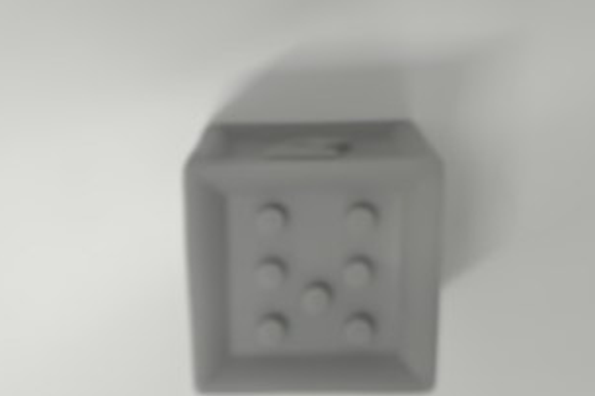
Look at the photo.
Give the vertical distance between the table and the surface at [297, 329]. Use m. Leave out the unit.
0.049
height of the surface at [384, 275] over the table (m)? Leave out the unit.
0.049
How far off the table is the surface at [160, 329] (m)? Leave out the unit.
0.000
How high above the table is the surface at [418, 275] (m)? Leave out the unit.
0.051
